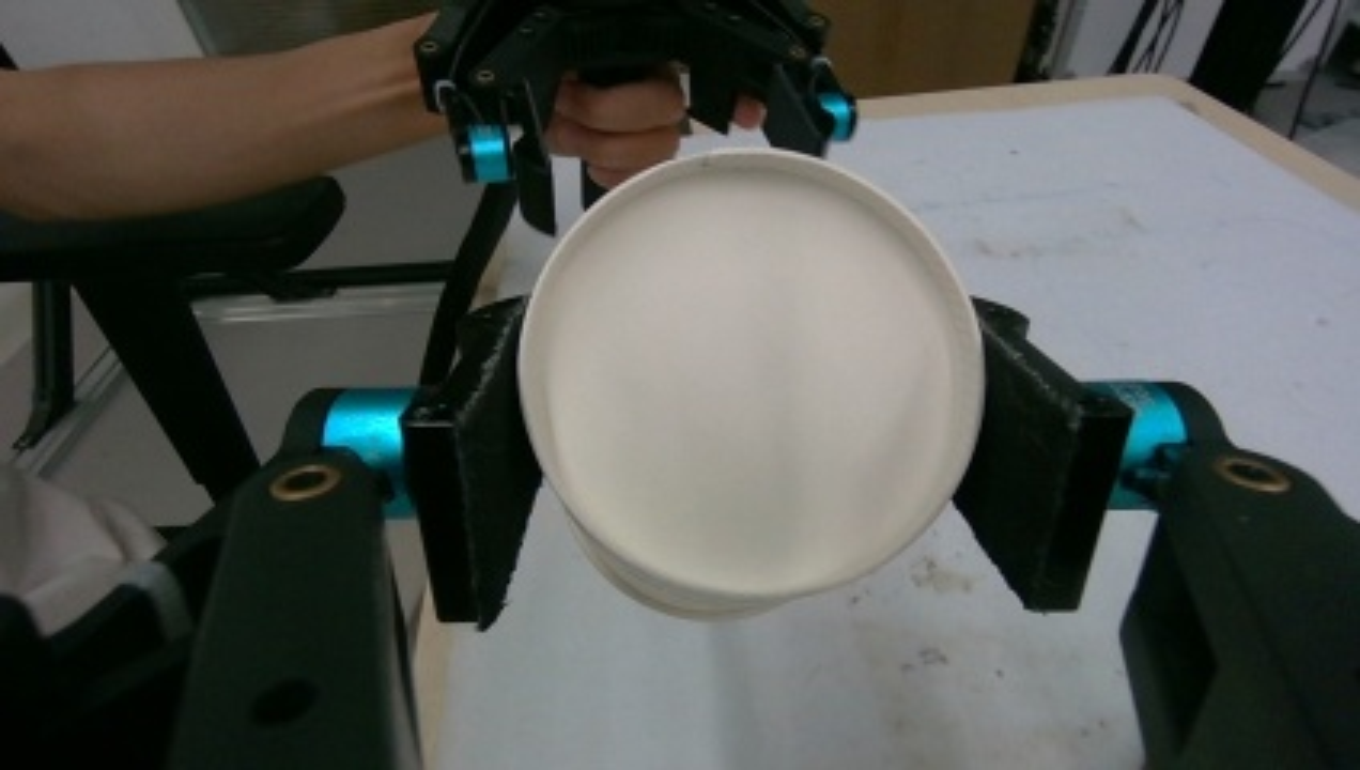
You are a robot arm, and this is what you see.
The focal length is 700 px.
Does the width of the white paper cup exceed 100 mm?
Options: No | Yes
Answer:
No
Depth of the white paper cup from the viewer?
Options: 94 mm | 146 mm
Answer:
94 mm
